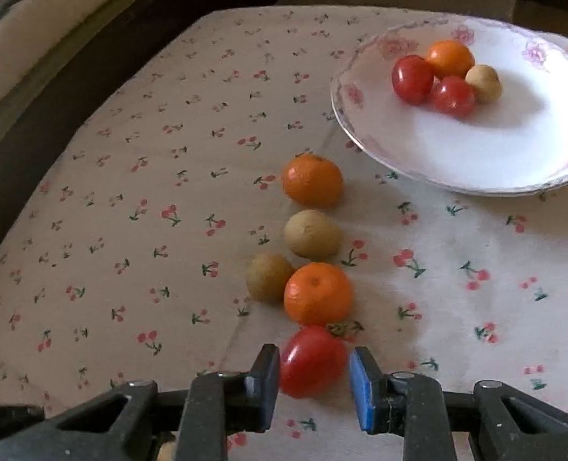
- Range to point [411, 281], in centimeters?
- 20.5 cm
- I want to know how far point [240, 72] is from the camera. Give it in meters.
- 0.355 m
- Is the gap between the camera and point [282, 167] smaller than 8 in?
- nope
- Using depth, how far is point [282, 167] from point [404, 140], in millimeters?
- 84 mm
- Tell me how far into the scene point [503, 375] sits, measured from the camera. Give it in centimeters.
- 16.4 cm
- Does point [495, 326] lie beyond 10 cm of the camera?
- yep
